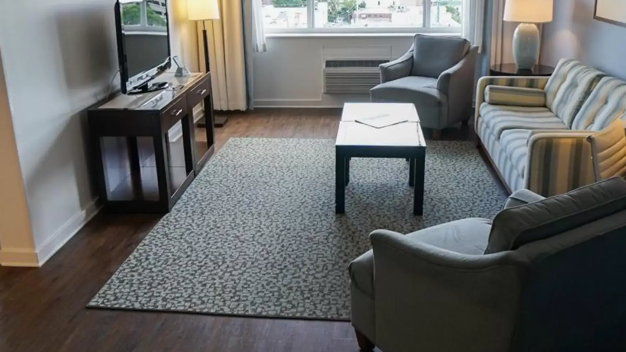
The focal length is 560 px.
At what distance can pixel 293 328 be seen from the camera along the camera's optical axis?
2.53 meters

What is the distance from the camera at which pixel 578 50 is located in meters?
4.63

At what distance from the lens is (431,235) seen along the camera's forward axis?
231 centimetres

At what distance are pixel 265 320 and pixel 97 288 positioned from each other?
36.0 inches

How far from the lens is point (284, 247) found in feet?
10.5

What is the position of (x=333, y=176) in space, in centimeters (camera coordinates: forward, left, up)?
(425, -16, 0)

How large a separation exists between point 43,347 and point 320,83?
167 inches

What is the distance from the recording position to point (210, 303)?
2720 millimetres

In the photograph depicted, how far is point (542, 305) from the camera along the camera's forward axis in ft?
5.21

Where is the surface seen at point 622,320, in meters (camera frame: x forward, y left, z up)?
(1.88, -1.03, -0.48)

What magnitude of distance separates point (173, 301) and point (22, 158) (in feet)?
3.67

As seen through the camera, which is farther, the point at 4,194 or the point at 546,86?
the point at 546,86

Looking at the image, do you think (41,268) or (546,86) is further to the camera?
(546,86)

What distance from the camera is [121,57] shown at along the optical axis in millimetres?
3635

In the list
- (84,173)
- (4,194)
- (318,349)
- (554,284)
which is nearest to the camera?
(554,284)

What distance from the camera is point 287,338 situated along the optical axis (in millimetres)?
2461

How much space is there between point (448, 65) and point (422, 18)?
0.86m

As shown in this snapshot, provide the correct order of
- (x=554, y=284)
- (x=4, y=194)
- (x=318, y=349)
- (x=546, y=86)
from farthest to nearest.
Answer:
(x=546, y=86) > (x=4, y=194) > (x=318, y=349) > (x=554, y=284)

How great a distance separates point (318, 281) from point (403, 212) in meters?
0.94

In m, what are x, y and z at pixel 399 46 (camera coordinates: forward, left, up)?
(5.94, -0.93, 1.40)

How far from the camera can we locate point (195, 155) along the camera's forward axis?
4445 mm

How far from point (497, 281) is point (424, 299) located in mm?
335

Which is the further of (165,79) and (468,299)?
(165,79)
